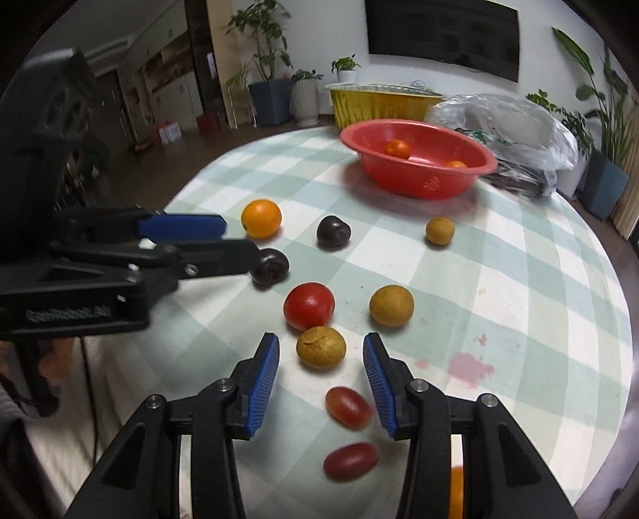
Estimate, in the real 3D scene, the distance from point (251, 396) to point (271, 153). About 0.406m apart.
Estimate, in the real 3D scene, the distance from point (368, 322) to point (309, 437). About 0.083m apart.
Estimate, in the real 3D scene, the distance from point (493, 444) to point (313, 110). About 2.602m apart.
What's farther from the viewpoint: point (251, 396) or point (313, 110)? Point (313, 110), by depth.
